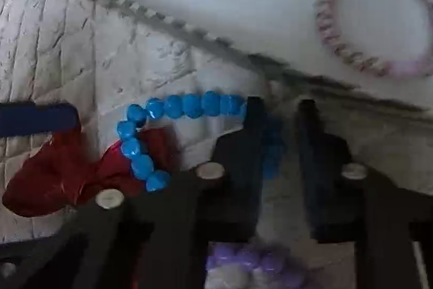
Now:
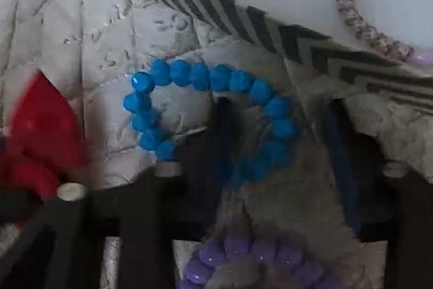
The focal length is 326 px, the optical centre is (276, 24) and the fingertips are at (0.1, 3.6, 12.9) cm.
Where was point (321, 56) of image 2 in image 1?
[291, 80]
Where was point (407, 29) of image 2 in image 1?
[387, 42]
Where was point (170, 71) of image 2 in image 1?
[163, 105]
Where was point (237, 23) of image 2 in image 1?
[218, 50]
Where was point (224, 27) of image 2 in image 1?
[212, 52]
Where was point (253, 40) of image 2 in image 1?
[237, 63]
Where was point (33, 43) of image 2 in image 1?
[53, 74]
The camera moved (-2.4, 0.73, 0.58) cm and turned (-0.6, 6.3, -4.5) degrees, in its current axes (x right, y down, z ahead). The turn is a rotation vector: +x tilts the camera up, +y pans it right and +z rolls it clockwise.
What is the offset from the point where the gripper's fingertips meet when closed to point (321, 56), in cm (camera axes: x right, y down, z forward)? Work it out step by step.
Match in image 1: (291, 80)
Lens distortion: small
Without the rotation = (291, 80) rotated by (0.6, -6.3, 4.5) degrees = (251, 76)
Disparity in x = 251 − 321 = -70 px
Pixels from centre = 251 − 276 = -25 px
Depth = (focal length × move right − pixels from centre × move ahead) / disparity = (326 × (-2.4) − (-25) × 0.58) / (-70) = (-782.4 − (-14.5)) / (-70) = -767.9 / (-70) = 11.0 cm
Right of the camera = (x − centre x) × depth / focal length = (321 − 276) × 11.0 / 326 = 1.5 cm
Down from the camera = (y − centre y) × depth / focal length = (56 − 24) × 11.0 / 326 = 1.1 cm
From the fingertips = (right, down, depth) − fingertips = (1.5, 1.1, 11.0) − (0.1, 3.6, 12.9) = (1.4, -2.5, -1.9) cm
Between the fingers? no
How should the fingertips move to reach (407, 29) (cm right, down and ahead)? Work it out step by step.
Match in image 1: (387, 42)
Lens distortion: small
Without the rotation = (387, 42) rotated by (0.6, -6.3, 4.5) degrees = (347, 45)
Disparity in x = 347 − 407 = -60 px
Pixels from centre = 347 − 276 = 71 px
Depth = (focal length × move right − pixels from centre × move ahead) / disparity = (326 × (-2.4) − 71 × 0.58) / (-60) = (-782.4 − 41.18) / (-60) = -823.58 / (-60) = 13.7 cm
Right of the camera ≈ 5.9 cm
Down from the camera ≈ 0.2 cm
From the fingertips = (right, down, depth) − fingertips = (5.9, 0.2, 13.7) − (0.1, 3.6, 12.9) = (5.8, -3.4, 0.8) cm
Between the fingers? no
